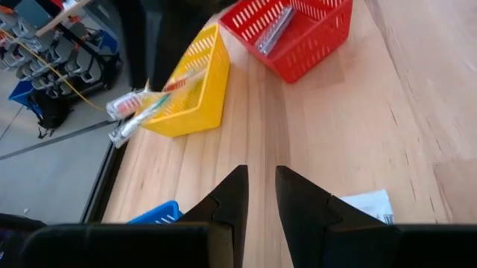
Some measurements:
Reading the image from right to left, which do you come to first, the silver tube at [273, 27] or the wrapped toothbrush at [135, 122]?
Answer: The silver tube.
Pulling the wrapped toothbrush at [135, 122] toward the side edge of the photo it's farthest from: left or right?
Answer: Right.
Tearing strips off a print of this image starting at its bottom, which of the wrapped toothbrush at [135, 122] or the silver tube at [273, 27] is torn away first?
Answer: The wrapped toothbrush.
